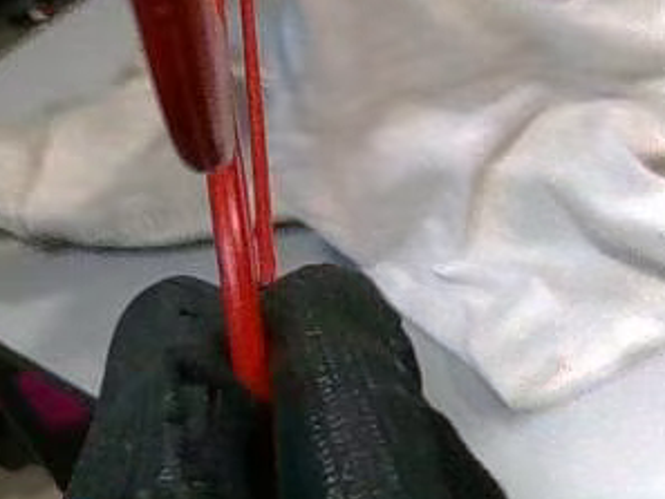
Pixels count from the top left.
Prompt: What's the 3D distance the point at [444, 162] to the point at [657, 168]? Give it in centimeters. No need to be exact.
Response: Around 8 centimeters.

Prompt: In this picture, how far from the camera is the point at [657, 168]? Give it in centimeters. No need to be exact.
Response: Around 35 centimeters.

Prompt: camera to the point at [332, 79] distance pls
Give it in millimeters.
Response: Around 342 millimeters.

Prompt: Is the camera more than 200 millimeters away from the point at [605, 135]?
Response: Yes.

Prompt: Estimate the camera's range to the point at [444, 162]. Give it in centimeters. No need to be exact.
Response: Around 35 centimeters.

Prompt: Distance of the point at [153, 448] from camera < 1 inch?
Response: No.

